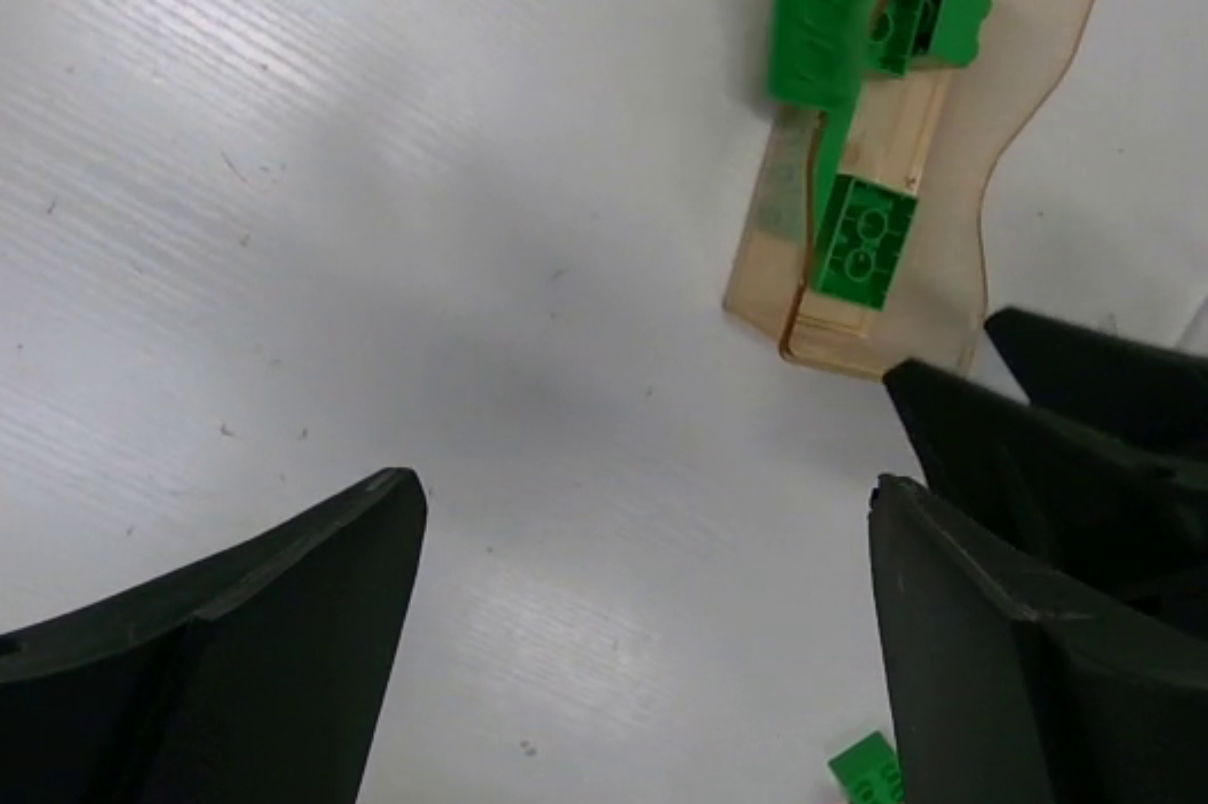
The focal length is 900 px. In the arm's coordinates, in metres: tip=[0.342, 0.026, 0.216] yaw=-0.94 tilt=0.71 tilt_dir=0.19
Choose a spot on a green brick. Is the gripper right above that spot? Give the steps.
Green brick: at (867, 768)
Going straight down, the gripper lands at: (466, 305)
Error right in the picture ≈ 0.183 m
Error up in the picture ≈ -0.240 m
Picture right, in the arm's axes = (cos(yaw), sin(yaw)) = (cos(-0.94), sin(-0.94)) = (0.590, -0.808)
Picture up, in the arm's axes = (-sin(yaw), cos(yaw)) = (0.808, 0.590)
Move = error right × picture right + error up × picture up = 0.183 × (0.590, -0.808) + (-0.240) × (0.808, 0.590) = (-0.086, -0.289) m
New position = tip + move = (0.342, 0.026) + (-0.086, -0.289) = (0.256, -0.263) m
Length of the move = √((-0.086)² + (-0.289)²) = 0.302 m
Lined up (within 0.02 m)? 0.302 ≥ 0.02, so no
